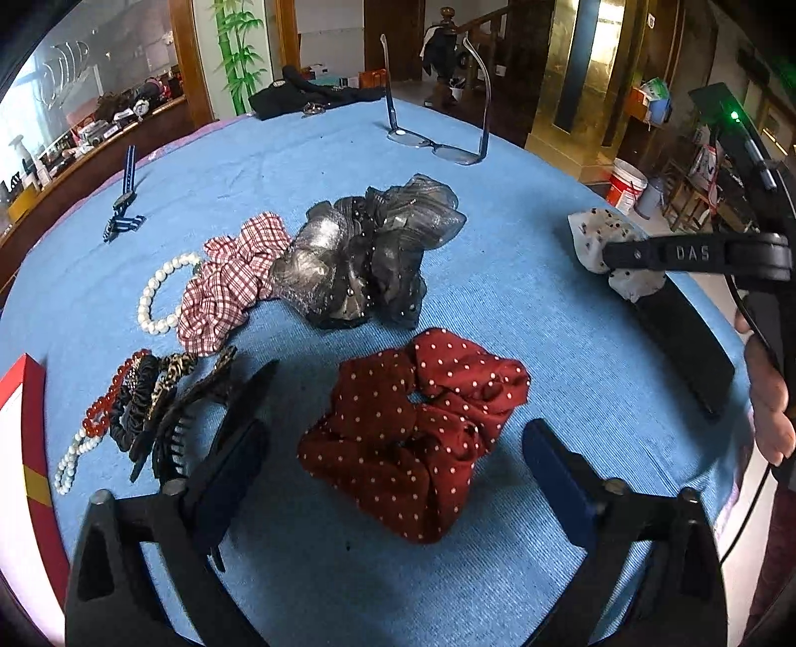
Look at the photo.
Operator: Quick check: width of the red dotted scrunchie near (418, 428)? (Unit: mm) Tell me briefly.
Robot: Roughly 64 millimetres.
